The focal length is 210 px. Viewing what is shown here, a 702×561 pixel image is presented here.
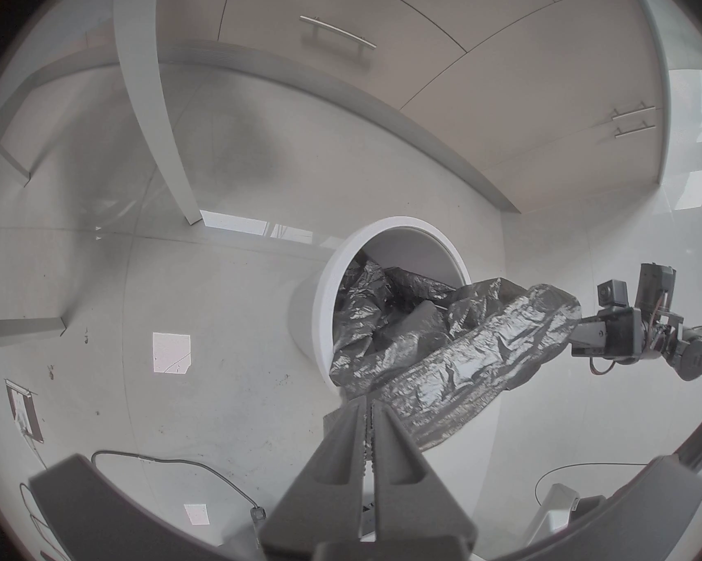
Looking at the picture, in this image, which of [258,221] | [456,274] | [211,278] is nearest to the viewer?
[456,274]

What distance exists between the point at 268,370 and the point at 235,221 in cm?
28.0

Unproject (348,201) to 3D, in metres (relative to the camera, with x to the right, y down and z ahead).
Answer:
(-0.006, -0.186, 0.485)

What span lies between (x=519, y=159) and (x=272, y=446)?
1.03 m

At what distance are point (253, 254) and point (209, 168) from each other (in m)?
0.20

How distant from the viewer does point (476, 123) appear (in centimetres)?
43.7

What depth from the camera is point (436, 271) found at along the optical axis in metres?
0.30

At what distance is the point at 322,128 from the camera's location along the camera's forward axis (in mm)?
472

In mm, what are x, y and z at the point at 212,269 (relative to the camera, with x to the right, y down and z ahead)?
(-241, -21, 335)

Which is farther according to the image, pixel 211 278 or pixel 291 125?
pixel 291 125

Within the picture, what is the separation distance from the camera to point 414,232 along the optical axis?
0.24 metres

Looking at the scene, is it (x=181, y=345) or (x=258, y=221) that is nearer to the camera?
(x=181, y=345)

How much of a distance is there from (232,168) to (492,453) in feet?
4.80

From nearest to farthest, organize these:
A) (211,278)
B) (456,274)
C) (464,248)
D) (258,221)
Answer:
(456,274) < (211,278) < (258,221) < (464,248)

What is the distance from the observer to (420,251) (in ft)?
0.91

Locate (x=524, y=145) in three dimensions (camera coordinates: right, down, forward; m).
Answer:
(0.507, -0.417, 0.452)

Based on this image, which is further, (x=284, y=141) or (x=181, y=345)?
(x=284, y=141)

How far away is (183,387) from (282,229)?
33.9 centimetres

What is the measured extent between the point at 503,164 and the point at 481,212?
281 mm

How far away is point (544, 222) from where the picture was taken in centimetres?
71.7

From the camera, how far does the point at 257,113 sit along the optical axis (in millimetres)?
395

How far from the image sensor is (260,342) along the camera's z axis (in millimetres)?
358

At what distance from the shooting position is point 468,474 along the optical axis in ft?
2.01
